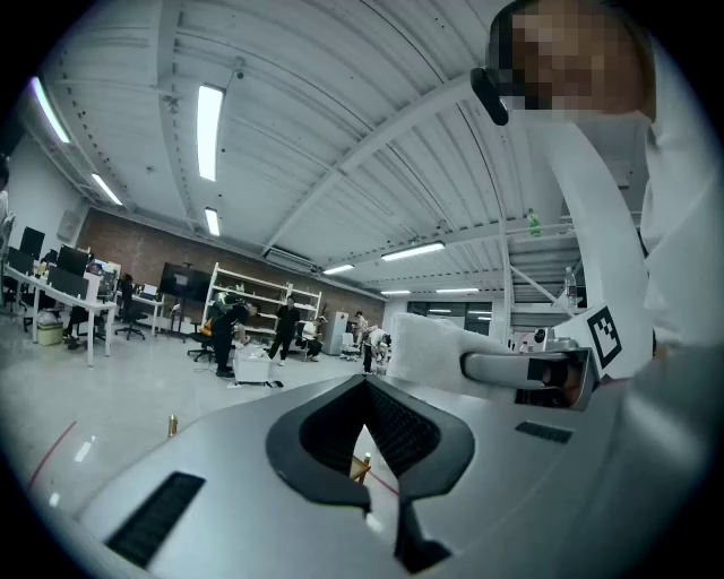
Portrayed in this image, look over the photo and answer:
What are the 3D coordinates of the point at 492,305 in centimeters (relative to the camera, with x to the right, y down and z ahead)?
(402.5, 44.0, 446.9)

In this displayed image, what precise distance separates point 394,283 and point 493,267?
287.4 cm

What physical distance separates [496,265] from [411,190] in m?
2.908

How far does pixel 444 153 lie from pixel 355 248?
2.721m

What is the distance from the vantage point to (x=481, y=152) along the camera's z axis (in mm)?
1152

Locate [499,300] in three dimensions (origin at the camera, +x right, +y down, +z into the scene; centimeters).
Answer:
(420.6, 26.5, 436.6)

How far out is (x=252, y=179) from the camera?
1.904 meters

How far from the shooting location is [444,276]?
177.57 inches

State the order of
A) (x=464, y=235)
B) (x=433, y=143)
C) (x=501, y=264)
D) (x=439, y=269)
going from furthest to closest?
(x=439, y=269) → (x=501, y=264) → (x=464, y=235) → (x=433, y=143)

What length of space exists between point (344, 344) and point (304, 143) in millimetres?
5218

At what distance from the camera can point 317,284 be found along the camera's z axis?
548.8 cm

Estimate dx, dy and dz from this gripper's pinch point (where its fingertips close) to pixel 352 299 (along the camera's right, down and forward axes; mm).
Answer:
(-312, 221, 6009)

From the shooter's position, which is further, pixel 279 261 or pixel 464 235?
pixel 279 261

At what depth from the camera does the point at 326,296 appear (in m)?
5.632

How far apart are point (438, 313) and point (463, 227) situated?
11.321ft

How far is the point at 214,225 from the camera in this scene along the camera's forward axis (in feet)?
8.319

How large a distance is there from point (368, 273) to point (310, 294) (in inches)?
74.86

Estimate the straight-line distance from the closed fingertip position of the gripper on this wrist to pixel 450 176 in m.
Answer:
2.197

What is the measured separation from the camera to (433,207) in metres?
2.114

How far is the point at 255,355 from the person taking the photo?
7.702 feet

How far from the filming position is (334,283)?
5445 mm

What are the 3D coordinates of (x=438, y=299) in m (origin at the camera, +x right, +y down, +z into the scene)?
(2.474, 0.243, 5.183)

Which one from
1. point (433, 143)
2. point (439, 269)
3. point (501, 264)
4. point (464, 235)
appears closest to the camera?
point (433, 143)

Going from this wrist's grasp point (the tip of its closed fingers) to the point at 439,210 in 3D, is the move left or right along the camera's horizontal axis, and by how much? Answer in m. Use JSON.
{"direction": "right", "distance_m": 1.092}

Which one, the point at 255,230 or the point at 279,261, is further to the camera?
the point at 279,261

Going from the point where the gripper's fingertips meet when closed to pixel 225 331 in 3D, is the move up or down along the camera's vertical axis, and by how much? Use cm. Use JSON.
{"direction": "down", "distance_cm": 54.8}
